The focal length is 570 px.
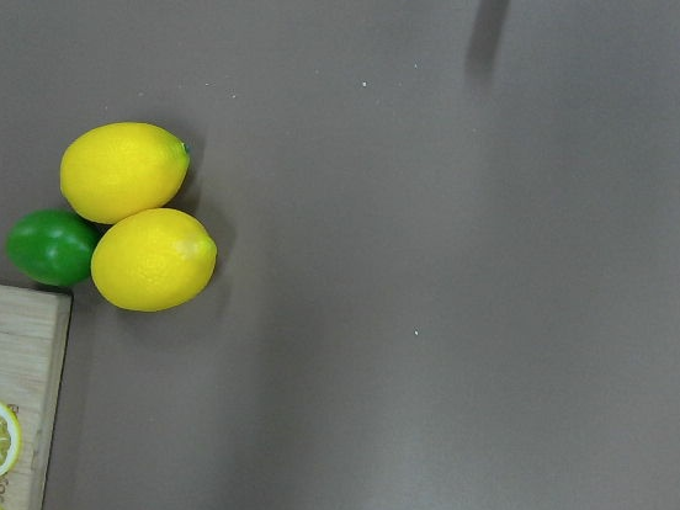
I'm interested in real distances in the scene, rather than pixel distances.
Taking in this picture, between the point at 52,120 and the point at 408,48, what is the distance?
28.6cm

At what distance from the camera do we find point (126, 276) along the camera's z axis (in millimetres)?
363

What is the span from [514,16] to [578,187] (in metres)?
0.124

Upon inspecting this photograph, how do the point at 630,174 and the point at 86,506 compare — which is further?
the point at 86,506

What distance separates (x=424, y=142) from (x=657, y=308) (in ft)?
0.589

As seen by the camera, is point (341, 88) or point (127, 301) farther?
point (341, 88)

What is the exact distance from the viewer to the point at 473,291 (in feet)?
1.206

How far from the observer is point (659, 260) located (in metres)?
0.343

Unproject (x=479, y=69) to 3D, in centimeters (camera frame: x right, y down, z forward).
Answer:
(9.4, -12.4, 38.2)

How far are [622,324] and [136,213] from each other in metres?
0.320

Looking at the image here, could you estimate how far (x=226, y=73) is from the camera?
0.428m

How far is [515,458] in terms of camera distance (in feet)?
1.150

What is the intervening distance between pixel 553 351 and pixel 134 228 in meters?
0.277

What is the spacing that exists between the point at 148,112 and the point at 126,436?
0.242 meters

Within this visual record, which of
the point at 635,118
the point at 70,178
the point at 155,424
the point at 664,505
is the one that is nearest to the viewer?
the point at 664,505

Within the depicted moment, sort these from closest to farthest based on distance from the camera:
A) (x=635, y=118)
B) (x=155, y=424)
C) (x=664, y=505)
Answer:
(x=664, y=505) → (x=635, y=118) → (x=155, y=424)

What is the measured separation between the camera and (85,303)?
436 mm

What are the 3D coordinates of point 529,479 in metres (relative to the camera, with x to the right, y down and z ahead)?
(0.117, 0.139, 0.347)

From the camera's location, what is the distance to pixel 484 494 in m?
0.353

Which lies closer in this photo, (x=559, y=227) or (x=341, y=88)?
(x=559, y=227)

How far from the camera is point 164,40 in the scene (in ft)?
1.457

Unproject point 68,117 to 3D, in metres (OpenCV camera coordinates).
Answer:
(-0.215, -0.109, 0.458)

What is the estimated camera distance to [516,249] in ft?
1.193
